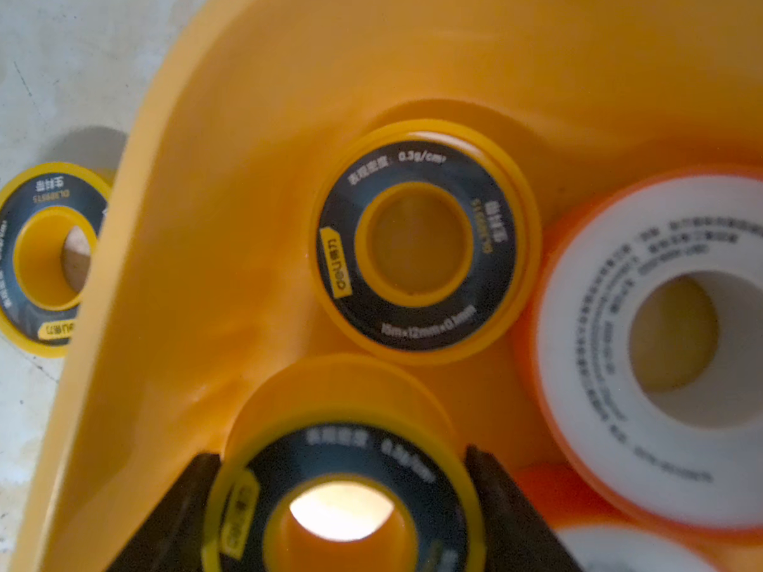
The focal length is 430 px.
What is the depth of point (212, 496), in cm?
7.5
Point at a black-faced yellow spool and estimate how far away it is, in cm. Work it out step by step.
Location: (342, 422)
Endpoints: (211, 489), (473, 489)
Apparent size = 473 - 211 = 262 px
True size ≈ 4.5 cm
Depth = focal length · true size / apparent size = 430 · 4.5 / 262 = 7.4 cm
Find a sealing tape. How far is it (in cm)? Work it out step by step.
Location: (55, 200)
Endpoints: (10, 339), (60, 162)
Apparent size = √((60 - 10)² + (339 - 162)²) = 184 px
True size ≈ 5.2 cm
Depth = focal length · true size / apparent size = 430 · 5.2 / 184 = 12.2 cm
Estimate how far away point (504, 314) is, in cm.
10.1
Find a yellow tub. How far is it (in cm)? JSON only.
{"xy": [710, 10], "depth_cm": 6.5}
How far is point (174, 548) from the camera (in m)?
0.073
